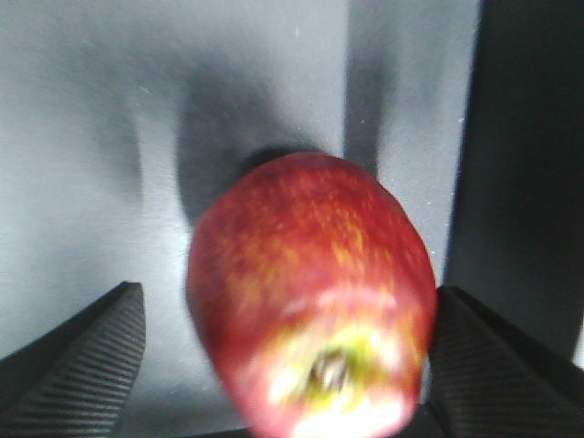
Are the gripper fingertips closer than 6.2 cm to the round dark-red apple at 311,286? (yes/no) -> Yes.
